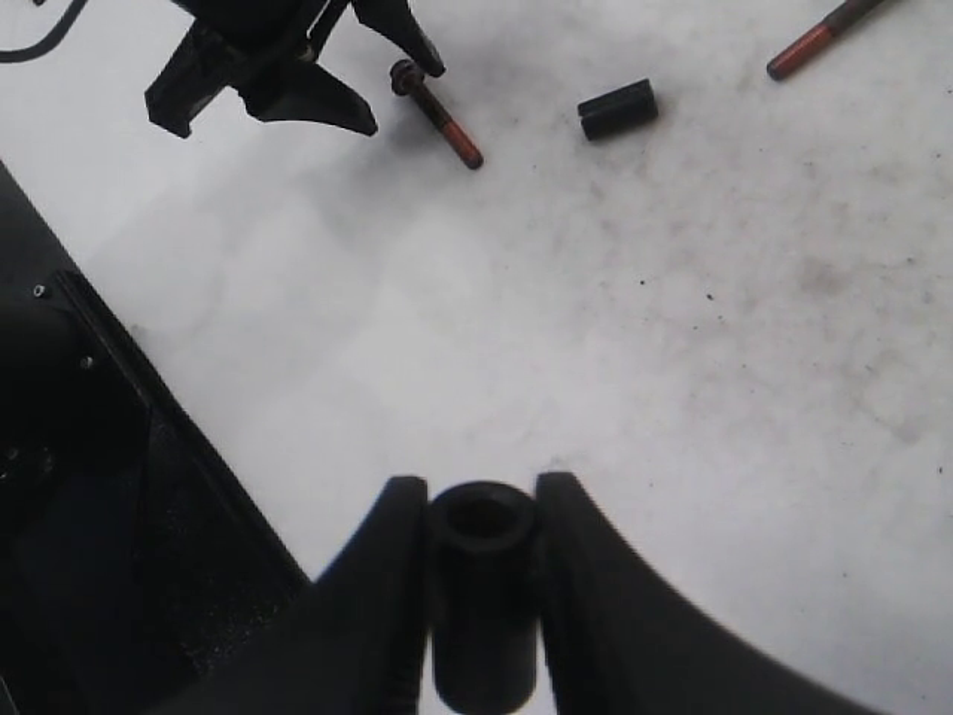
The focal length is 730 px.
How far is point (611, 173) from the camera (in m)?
0.339
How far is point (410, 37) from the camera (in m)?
0.329
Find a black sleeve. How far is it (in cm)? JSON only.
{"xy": [480, 604], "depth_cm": 10.4}
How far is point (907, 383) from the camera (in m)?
0.272
